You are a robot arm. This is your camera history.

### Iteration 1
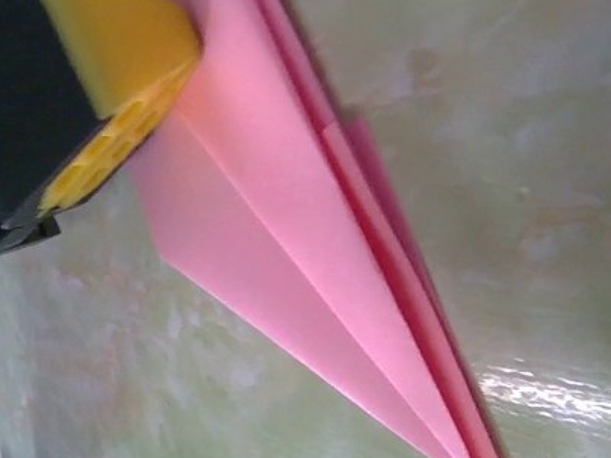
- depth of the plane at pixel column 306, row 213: 6 inches

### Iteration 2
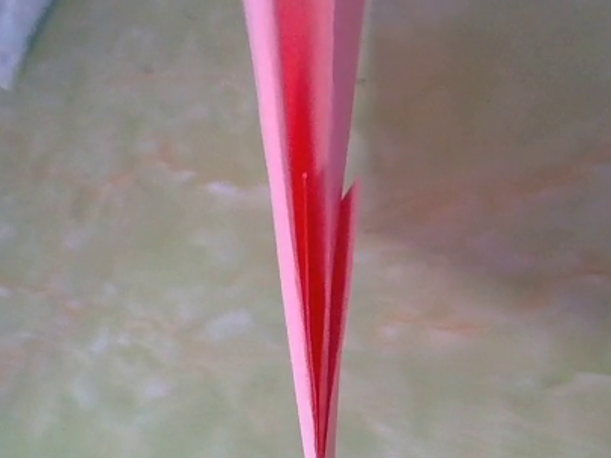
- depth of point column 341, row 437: 8 inches
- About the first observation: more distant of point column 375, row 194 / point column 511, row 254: point column 375, row 194
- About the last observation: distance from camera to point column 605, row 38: 7 inches

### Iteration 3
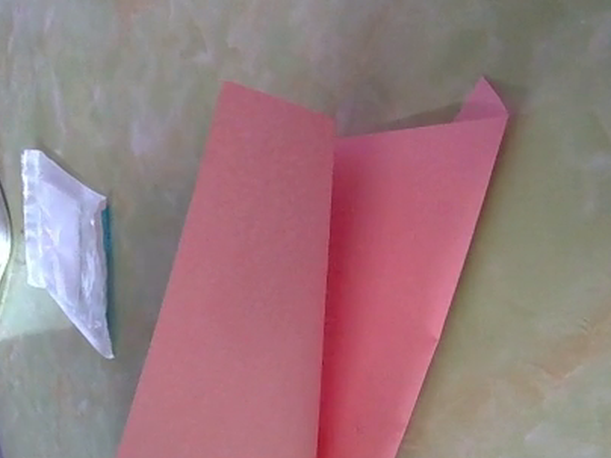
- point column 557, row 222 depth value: 6 inches
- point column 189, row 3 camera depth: 9 inches
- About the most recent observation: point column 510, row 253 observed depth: 6 inches

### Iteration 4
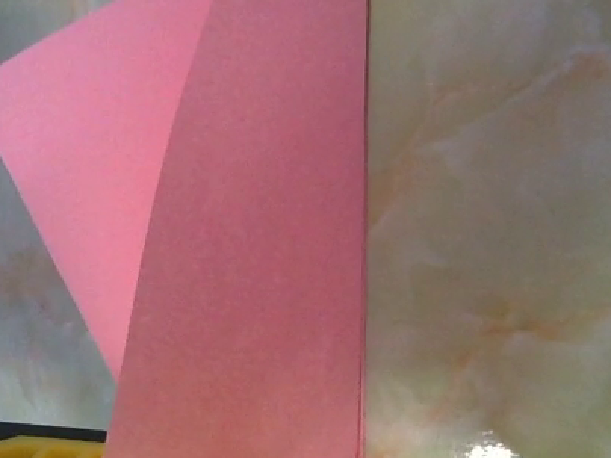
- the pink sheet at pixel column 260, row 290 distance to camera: 4 inches
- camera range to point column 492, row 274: 4 inches
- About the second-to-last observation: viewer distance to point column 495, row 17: 6 inches
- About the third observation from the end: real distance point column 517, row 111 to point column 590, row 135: 1 inch

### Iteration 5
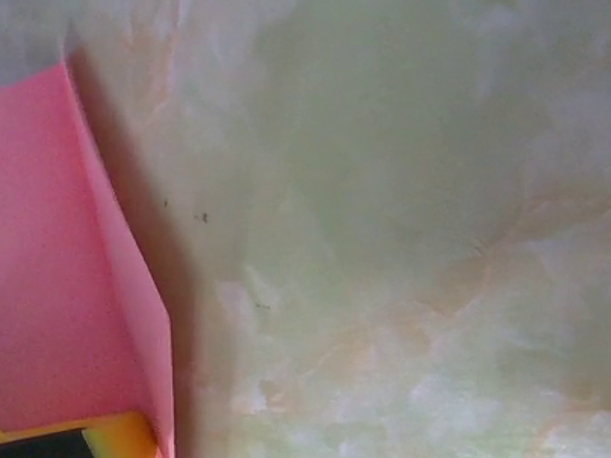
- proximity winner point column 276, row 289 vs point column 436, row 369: point column 436, row 369
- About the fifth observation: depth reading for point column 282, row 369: 6 inches
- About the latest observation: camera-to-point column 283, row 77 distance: 5 inches
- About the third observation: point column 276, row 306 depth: 6 inches
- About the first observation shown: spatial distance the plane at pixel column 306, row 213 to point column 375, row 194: 1 inch
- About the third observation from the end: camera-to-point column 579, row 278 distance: 5 inches
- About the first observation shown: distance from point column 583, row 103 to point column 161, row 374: 7 inches
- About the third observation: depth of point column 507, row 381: 6 inches
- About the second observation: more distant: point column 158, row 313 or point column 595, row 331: point column 158, row 313
